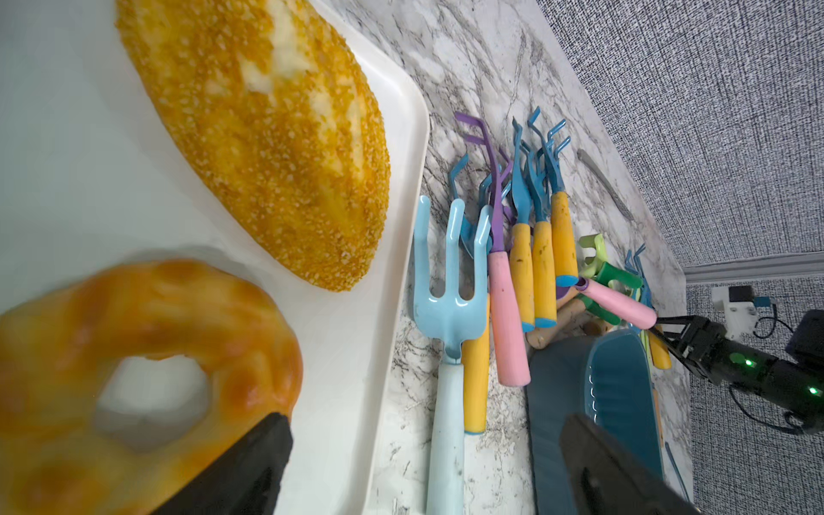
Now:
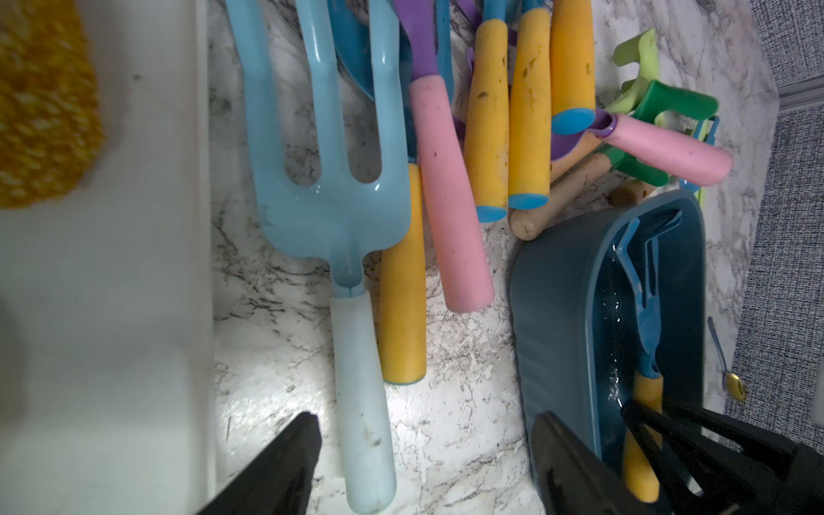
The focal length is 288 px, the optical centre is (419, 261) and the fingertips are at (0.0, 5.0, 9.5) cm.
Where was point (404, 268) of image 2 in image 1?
[479, 354]
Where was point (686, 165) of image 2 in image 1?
[629, 313]
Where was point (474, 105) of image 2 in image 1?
[514, 265]
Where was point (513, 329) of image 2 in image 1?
[528, 415]
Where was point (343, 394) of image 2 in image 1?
[442, 431]
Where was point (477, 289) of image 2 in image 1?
[519, 372]
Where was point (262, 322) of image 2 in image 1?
[397, 375]
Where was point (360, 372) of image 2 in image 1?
[456, 415]
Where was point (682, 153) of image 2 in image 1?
[626, 306]
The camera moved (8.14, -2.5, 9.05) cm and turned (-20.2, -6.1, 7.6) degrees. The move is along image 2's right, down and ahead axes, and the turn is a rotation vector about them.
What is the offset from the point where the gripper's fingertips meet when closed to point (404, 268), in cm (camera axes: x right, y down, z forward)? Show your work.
Match in image 1: (479, 354)
Lens distortion: small
Corrected for the turn = (479, 354) rotated by (20.2, 6.1, -7.6) degrees = (514, 240)
Parallax in x = 514 − 404 = 110 px
Pixels from centre = 514 − 419 = 95 px
Depth = (focal length × move right − pixels from centre × move ahead) ÷ parallax = (288 × 8.14 − 95 × 9.05) ÷ 110 = (2344.32 − 859.75) ÷ 110 = 1484.57 ÷ 110 = 13.5 cm
Right of the camera = (x − centre x) × depth ÷ focal length = (404 − 419) × 13.5 ÷ 288 = -0.7 cm
Down from the camera = (y − centre y) × depth ÷ focal length = (268 − 261) × 13.5 ÷ 288 = 0.3 cm
From the fingertips = (right, down, depth) − fingertips = (-0.7, 0.3, 13.5) − (0.0, 5.0, 9.5) = (-0.7, -4.7, 4.0) cm
Between the fingers? no
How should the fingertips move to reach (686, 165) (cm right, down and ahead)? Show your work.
Match in image 1: (629, 313)
Lens distortion: small, but non-square pixels can throw off triangulation
Depth ≈ 19.8 cm
Right of the camera ≈ 18.4 cm
Down from the camera ≈ -6.3 cm
From the fingertips = (right, down, depth) − fingertips = (18.4, -6.3, 19.8) − (0.0, 5.0, 9.5) = (18.4, -11.3, 10.3) cm
Between the fingers? no
